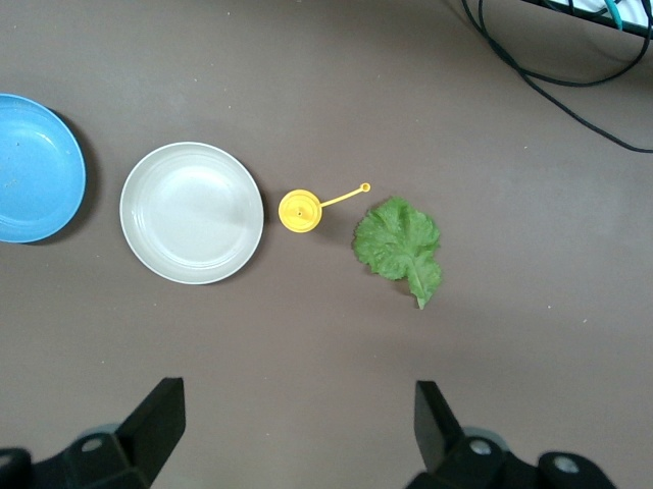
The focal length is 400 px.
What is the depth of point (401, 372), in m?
0.622
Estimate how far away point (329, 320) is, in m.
0.605
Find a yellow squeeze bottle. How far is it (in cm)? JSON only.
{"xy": [301, 211], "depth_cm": 42.6}
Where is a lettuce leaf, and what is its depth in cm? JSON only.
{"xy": [400, 245], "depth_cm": 57.7}
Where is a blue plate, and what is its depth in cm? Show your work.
Pixel: (37, 168)
Edge pixels: (43, 106), (43, 238)
Size in the image = 238 - 106 = 132 px
True size ≈ 18.0 cm
Distance from the camera = focal length · true size / size in the image = 400 · 18.0 / 132 = 54.5 cm
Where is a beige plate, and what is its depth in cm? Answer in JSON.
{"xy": [192, 211], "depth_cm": 56.6}
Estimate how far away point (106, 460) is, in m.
0.099
